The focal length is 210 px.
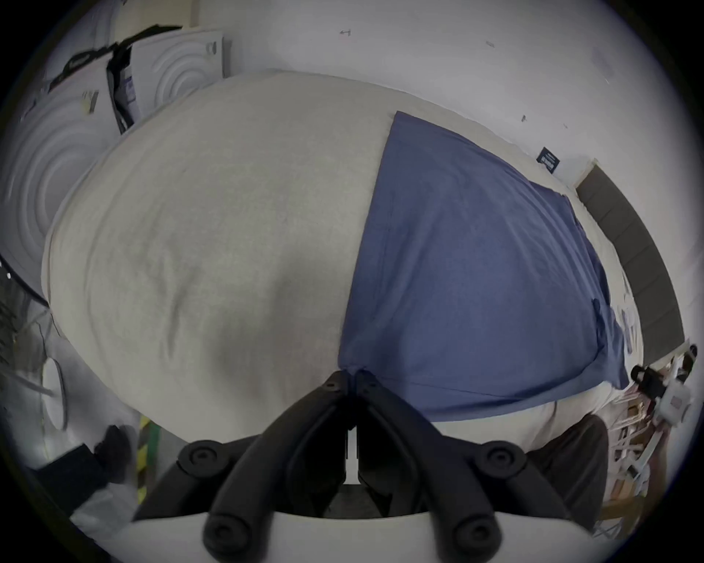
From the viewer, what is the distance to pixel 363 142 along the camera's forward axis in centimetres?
24.7

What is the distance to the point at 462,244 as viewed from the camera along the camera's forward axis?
200 mm

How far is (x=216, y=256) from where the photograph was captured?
0.141 meters

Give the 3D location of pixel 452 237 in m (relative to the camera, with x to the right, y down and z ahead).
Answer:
(0.106, -0.048, 0.202)

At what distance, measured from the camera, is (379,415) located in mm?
70

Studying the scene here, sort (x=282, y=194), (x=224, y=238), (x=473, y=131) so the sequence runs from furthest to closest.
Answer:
(x=473, y=131) > (x=282, y=194) > (x=224, y=238)

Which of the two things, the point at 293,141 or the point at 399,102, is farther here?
the point at 399,102

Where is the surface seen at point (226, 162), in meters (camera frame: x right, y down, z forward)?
(-0.147, -0.141, 0.188)

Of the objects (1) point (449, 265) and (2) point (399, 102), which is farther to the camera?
(2) point (399, 102)

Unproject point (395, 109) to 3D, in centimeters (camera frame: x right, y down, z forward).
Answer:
(10.0, -40.3, 37.1)

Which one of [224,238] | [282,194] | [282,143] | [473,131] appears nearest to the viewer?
[224,238]

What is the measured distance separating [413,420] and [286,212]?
0.571ft

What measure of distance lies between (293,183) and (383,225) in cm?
9.9

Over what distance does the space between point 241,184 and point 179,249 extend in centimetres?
8.9

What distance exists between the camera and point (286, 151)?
8.22 inches

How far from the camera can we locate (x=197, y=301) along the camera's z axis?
125mm

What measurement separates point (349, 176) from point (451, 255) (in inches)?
5.33

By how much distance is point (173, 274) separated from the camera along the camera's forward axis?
124 mm

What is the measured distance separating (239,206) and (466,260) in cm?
22.6

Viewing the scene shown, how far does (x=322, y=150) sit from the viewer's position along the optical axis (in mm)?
220

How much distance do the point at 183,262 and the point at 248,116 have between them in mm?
297

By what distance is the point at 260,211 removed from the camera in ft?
0.545
